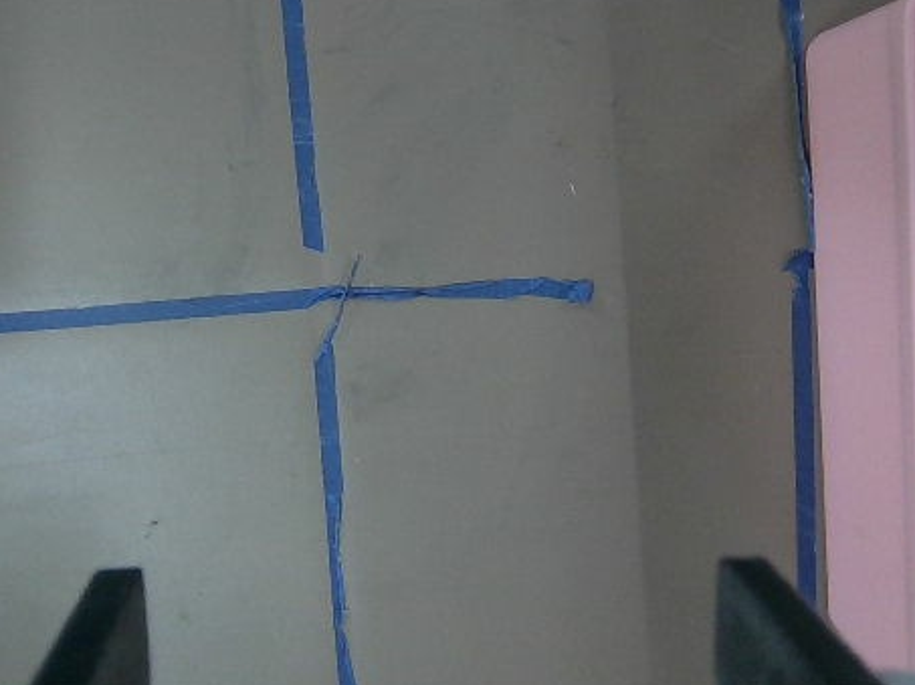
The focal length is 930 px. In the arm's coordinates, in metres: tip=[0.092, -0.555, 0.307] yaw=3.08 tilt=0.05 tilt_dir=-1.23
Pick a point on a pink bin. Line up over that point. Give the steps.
Pink bin: at (905, 73)
Going straight down, the gripper lands at: (395, 333)
Offset right in the image ≈ 0.193 m
Offset up in the image ≈ 0.112 m
Image right, in the arm's axes = (cos(yaw), sin(yaw)) = (cos(3.08), sin(3.08)) = (-0.998, 0.062)
Image up, in the arm's axes = (-sin(yaw), cos(yaw)) = (-0.062, -0.998)
Move = offset right × image right + offset up × image up = 0.193 × (-0.998, 0.062) + 0.112 × (-0.062, -0.998) = (-0.200, -0.100) m
Goal = tip + move = (0.092, -0.555) + (-0.200, -0.100) = (-0.108, -0.655) m
Distance to move = √((-0.200)² + (-0.100)²) = 0.224 m
Lined up already (within 0.02 m)? 0.224 ≥ 0.02, so no
